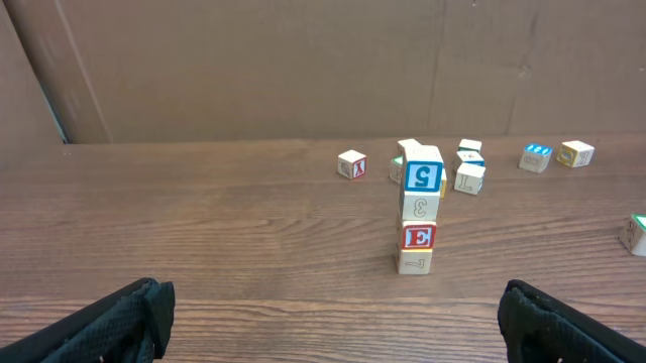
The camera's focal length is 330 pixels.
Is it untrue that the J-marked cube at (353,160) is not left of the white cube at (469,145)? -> yes
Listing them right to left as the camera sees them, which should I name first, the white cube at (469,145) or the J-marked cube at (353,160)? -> the white cube
